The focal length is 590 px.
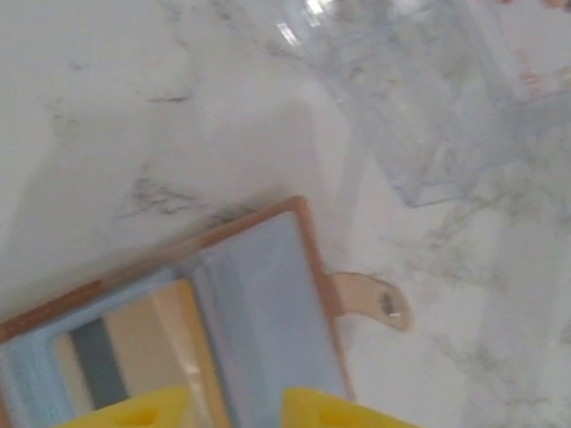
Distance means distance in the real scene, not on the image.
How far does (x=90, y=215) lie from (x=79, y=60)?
53mm

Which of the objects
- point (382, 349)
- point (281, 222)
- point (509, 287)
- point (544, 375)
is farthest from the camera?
point (544, 375)

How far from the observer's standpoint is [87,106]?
19.6 cm

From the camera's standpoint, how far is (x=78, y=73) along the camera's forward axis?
0.194m

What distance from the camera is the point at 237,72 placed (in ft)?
0.813

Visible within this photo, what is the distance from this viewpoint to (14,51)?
17.8cm

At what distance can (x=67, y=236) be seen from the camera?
0.613 ft

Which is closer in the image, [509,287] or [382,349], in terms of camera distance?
[382,349]

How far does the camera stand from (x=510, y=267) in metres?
0.427

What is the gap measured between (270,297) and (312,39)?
12.8cm

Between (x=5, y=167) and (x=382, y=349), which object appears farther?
(x=382, y=349)

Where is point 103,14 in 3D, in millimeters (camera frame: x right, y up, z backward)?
(-64, 70, -203)

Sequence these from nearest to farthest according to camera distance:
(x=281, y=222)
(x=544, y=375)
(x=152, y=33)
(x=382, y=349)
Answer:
(x=152, y=33)
(x=281, y=222)
(x=382, y=349)
(x=544, y=375)

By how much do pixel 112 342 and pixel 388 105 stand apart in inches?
8.30

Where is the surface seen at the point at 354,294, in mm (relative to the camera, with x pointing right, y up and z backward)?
(30, -36, -265)

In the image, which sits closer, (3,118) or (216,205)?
(3,118)

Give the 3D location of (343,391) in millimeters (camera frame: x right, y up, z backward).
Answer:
(26, -80, -264)

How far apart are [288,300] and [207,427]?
63mm

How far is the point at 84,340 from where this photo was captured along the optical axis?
0.171 meters

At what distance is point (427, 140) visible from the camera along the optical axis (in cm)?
35.6

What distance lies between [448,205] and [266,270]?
0.174 meters

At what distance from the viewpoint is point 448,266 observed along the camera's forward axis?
365mm
